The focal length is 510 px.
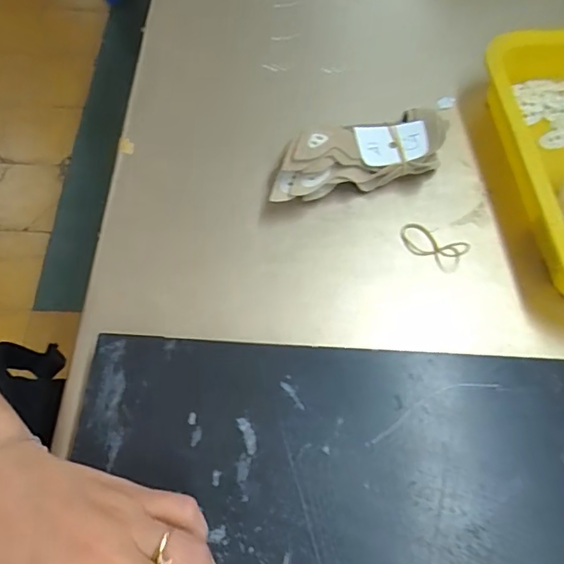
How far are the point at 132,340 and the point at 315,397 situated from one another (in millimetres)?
117

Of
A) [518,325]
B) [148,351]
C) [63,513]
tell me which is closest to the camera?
[63,513]

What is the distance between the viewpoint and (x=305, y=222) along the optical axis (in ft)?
1.254

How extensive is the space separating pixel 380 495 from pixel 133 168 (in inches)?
11.73

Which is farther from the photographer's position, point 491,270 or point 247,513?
point 491,270

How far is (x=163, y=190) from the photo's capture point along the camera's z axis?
39.8 centimetres

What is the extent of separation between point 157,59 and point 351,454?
0.394 m

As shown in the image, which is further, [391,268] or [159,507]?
[391,268]

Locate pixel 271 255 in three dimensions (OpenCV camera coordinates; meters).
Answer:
(-0.008, -0.019, 0.364)

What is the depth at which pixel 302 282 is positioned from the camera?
0.356 meters

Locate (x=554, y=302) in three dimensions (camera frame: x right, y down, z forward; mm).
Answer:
(197, 15, 365)

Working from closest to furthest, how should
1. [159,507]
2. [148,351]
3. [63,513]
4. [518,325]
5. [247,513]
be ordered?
1. [63,513]
2. [159,507]
3. [247,513]
4. [148,351]
5. [518,325]

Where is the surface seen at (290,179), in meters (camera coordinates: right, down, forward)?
(0.006, -0.074, 0.368)

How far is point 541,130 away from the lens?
1.407 feet

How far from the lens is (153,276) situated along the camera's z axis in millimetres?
361

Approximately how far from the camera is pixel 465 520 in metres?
0.273

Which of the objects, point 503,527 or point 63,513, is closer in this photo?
point 63,513

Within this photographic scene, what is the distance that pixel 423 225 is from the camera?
1.253 ft

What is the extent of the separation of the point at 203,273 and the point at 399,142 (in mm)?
178

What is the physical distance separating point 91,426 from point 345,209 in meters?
0.232

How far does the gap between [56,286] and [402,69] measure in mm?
926

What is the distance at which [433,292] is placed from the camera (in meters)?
0.359

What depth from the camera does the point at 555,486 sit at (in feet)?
0.925
